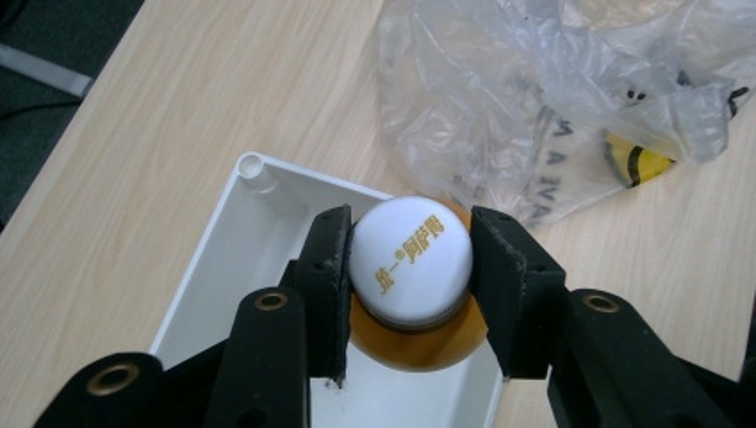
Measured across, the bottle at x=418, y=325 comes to 0.026 m.
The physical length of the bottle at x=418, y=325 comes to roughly 0.044 m.
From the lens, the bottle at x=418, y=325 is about 0.090 m away.
